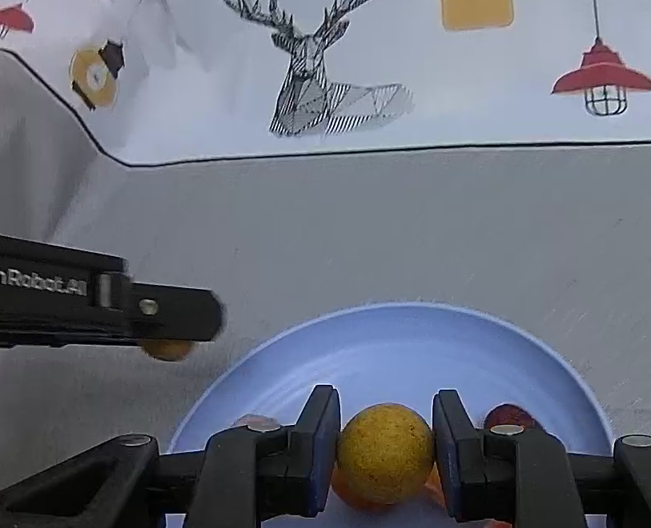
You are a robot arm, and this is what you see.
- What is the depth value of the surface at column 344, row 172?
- I'd estimate 0.426 meters.
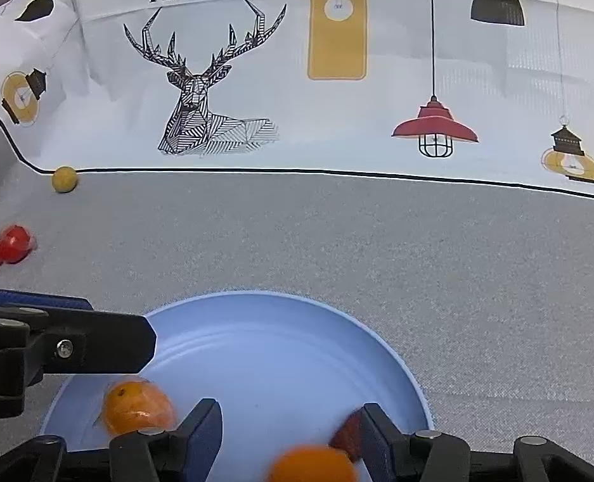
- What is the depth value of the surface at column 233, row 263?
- I'd estimate 0.333 meters.
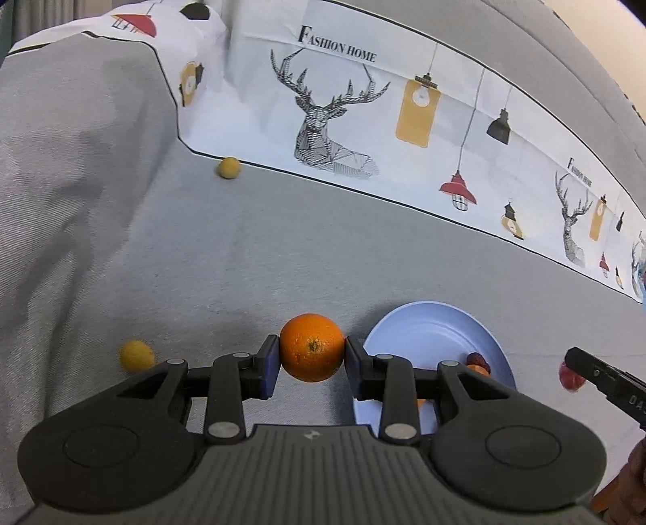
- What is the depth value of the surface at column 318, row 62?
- I'd estimate 0.379 meters.
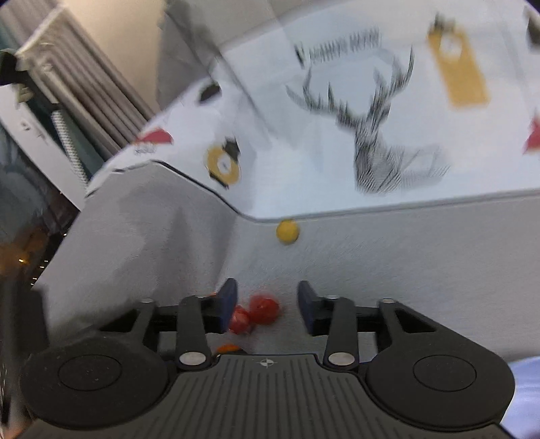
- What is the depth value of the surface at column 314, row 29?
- I'd estimate 0.257 meters.
